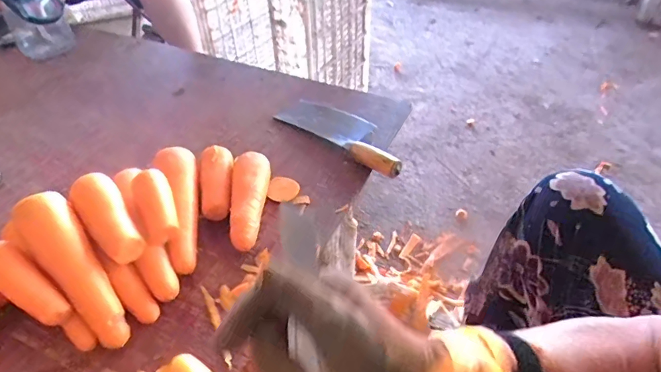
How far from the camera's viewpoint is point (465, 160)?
1.182 m

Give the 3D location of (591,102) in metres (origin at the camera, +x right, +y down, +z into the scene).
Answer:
(0.818, -0.260, 1.343)

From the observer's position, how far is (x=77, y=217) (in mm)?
500

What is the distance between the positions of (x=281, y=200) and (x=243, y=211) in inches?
2.81

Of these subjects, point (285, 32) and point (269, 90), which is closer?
point (269, 90)

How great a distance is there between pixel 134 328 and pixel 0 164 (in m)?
0.418

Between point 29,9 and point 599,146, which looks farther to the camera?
point 599,146

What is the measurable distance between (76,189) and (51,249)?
7.6 centimetres

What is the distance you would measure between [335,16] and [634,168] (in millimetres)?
824

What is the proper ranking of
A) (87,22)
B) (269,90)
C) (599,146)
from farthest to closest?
1. (87,22)
2. (599,146)
3. (269,90)

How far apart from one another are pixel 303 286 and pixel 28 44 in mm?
1053

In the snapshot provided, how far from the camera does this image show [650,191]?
3.361 ft

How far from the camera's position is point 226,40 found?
116.1 cm

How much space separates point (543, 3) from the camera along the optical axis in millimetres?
1487

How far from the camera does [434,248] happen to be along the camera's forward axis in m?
0.994

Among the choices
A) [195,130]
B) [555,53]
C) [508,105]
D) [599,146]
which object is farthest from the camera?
[555,53]

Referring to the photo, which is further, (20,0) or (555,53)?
(555,53)

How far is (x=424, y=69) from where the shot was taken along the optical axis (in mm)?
1541

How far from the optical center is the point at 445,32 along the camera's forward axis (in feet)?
5.594

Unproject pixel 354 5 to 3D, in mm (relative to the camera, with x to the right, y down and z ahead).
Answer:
(56, -429, 1020)

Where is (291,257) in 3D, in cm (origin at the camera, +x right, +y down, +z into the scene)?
(-5.2, 9.4, 56.6)

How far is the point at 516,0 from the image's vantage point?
146.9cm

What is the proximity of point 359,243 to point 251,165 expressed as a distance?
1.517 feet
